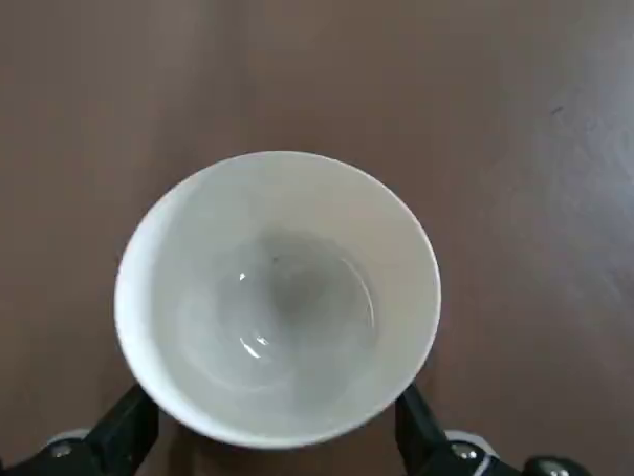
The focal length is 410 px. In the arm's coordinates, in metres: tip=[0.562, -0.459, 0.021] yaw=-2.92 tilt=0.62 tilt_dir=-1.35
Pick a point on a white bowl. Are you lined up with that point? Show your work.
White bowl: at (279, 287)
Where the gripper would land if lowered vertically: (280, 393)
Error right in the image ≈ -0.003 m
Error up in the image ≈ 0.048 m
Image right, in the arm's axes = (cos(yaw), sin(yaw)) = (cos(-2.92), sin(-2.92)) = (-0.976, -0.220)
Image up, in the arm's axes = (-sin(yaw), cos(yaw)) = (0.220, -0.976)
Move = error right × image right + error up × image up = -0.003 × (-0.976, -0.220) + 0.048 × (0.220, -0.976) = (0.013, -0.046) m
New position = tip + move = (0.562, -0.459) + (0.013, -0.046) = (0.575, -0.505) m
Distance to move = √(0.013² + (-0.046)²) = 0.048 m
Lined up (within 0.02 m)? 0.048 ≥ 0.02, so no
